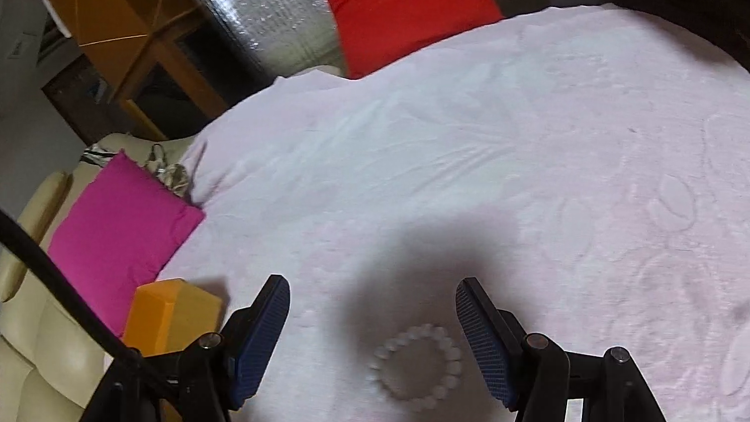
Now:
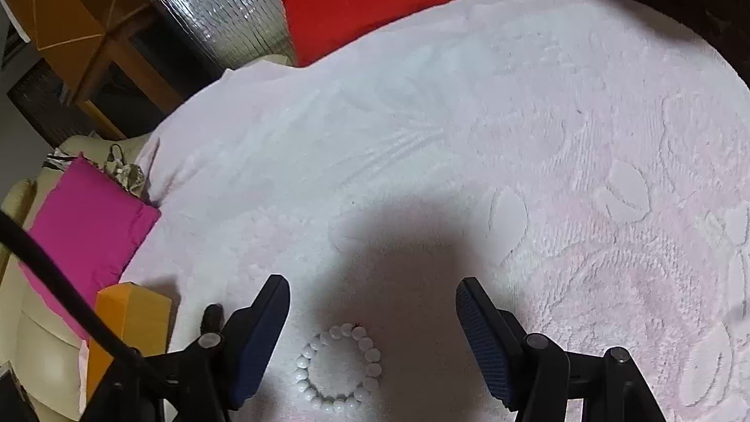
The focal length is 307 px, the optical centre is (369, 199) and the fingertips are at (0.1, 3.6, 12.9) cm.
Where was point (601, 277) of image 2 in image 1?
[656, 279]
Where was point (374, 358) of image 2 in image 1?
[455, 357]
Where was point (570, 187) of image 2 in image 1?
[627, 199]
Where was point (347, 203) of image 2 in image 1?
[421, 209]
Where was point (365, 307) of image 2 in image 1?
[443, 309]
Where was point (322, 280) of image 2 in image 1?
[398, 283]
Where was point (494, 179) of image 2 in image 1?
[562, 190]
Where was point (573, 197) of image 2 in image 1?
[630, 207]
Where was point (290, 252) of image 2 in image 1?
[361, 255]
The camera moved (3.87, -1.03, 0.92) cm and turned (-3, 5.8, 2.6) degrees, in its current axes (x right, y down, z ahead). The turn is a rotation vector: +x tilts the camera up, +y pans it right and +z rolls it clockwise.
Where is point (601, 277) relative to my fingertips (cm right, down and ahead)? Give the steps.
In image 1: (656, 279)
Lens distortion: too large to triangulate
Depth by eye ≈ 14.3 cm
Right of the camera ≈ 14.2 cm
Down from the camera ≈ 4.8 cm
From the fingertips = (right, down, depth) - fingertips = (14.2, 4.8, 14.3) - (0.1, 3.6, 12.9) = (14.1, 1.2, 1.4) cm
Between the fingers? no
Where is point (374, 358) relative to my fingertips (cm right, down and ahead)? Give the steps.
In image 1: (455, 357)
Lens distortion: too large to triangulate
Depth by eye ≈ 18.0 cm
Right of the camera ≈ 0.3 cm
Down from the camera ≈ 10.4 cm
From the fingertips = (right, down, depth) - fingertips = (0.3, 10.4, 18.0) - (0.1, 3.6, 12.9) = (0.2, 6.8, 5.1) cm
Between the fingers? no
